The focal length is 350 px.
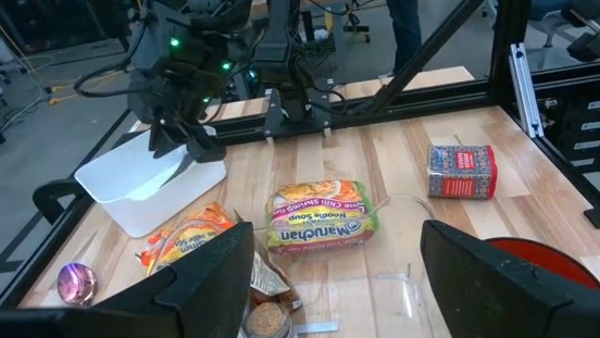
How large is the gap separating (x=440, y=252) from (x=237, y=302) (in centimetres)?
5.4

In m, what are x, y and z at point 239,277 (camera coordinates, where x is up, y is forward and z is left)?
(-0.027, 0.088, 0.015)

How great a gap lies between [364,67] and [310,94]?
228.6 cm

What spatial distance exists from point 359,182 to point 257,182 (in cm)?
16.4

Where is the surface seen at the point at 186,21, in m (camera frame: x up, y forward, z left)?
(0.167, 0.403, 0.128)

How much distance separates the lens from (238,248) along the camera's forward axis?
0.087 meters

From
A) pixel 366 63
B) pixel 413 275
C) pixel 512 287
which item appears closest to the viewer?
pixel 512 287

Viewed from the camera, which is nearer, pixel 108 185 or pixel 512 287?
pixel 512 287

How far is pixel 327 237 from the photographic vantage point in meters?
0.403

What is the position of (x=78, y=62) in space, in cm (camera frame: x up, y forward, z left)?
(131.7, 442.7, 273.3)

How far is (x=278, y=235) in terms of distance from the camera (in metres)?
0.407

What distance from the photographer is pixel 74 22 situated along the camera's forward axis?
4415 mm

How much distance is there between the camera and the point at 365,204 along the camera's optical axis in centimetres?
44.4

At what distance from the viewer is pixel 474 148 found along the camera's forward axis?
0.462 meters

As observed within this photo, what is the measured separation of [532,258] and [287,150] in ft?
1.355

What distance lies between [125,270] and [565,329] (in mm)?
512

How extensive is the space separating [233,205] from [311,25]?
2804mm

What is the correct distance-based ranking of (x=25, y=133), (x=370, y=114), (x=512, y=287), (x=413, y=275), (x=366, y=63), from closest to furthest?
(x=512, y=287) < (x=413, y=275) < (x=370, y=114) < (x=366, y=63) < (x=25, y=133)

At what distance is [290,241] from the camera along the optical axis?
15.83 inches

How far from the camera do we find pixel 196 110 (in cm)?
47.9

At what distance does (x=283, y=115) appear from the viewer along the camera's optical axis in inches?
26.38

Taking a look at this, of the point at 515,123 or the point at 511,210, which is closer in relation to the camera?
the point at 511,210

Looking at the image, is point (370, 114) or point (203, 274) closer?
point (203, 274)
